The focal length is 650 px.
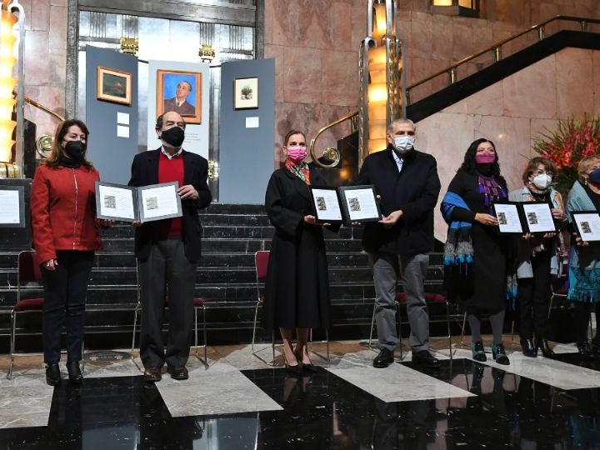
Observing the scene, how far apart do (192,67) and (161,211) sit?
674 cm

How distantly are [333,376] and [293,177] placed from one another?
141 centimetres

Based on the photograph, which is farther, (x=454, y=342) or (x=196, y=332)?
(x=454, y=342)

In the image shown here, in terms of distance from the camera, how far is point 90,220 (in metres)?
4.14

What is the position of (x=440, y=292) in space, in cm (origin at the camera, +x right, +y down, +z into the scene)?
(145, 70, 682)

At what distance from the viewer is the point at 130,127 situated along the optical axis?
9606mm

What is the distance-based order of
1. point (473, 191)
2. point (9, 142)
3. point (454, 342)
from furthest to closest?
point (9, 142) > point (454, 342) > point (473, 191)

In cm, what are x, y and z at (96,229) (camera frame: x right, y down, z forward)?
(-133, 3, 417)

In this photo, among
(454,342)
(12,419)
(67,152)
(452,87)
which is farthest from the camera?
(452,87)

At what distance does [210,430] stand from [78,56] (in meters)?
8.37

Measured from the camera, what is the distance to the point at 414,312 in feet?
15.7

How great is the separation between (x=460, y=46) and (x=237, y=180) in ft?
16.3

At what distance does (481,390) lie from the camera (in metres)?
4.05

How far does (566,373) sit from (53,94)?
8218 millimetres

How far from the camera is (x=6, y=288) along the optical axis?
18.5 ft

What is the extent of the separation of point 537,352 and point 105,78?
6960 mm

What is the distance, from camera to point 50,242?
396cm

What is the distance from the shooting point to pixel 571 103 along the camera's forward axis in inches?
389

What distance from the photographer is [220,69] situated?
1077 cm

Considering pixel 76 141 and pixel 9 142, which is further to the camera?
pixel 9 142

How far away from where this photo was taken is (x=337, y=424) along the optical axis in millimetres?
3278

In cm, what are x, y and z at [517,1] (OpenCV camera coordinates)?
(409, -421, 1244)

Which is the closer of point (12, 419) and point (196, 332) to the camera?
point (12, 419)
